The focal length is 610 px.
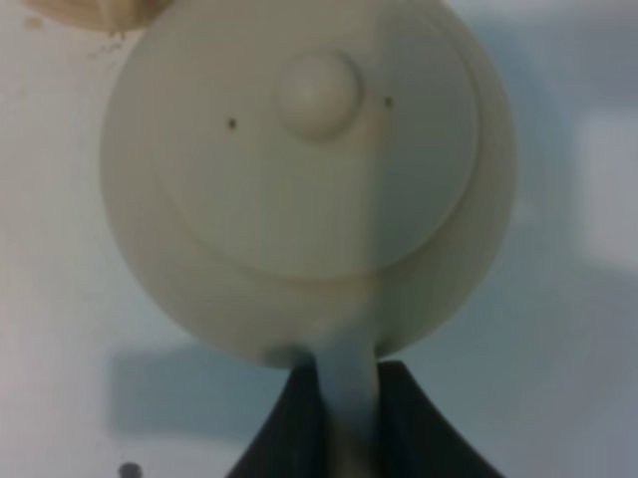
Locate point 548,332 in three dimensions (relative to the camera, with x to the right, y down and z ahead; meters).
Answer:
(0.068, 0.028, 0.184)

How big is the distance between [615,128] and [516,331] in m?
0.070

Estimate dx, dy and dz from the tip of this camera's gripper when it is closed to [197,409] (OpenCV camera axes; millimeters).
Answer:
(-37, 17, 48)

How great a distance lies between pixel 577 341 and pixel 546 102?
0.073 metres

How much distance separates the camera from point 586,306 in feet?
0.611

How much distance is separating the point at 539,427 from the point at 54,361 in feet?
0.465

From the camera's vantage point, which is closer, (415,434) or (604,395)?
(415,434)

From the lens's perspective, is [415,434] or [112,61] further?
[112,61]

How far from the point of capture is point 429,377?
0.578 feet

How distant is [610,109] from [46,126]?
16.3cm

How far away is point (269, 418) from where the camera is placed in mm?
96

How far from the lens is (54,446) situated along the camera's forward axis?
161 millimetres

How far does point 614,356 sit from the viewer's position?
190 millimetres

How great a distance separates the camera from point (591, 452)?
19.2 centimetres

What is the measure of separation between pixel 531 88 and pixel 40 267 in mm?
148

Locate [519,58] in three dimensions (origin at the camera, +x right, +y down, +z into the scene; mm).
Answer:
(59, -54, 183)

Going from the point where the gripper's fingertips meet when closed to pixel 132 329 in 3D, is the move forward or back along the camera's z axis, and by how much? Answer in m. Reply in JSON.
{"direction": "forward", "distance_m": 0.044}

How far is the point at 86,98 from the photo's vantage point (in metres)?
0.161

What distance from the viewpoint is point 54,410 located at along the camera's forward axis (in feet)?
0.528

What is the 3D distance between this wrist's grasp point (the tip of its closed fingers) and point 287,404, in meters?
0.023

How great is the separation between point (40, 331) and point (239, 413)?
0.188ft

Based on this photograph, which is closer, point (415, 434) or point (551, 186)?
point (415, 434)

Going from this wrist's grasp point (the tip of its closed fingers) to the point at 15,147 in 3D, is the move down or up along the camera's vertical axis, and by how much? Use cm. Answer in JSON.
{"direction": "up", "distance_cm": 5.4}

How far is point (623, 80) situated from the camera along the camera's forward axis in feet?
0.620

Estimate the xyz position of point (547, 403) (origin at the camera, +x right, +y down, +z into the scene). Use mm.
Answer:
(69, 50, 187)
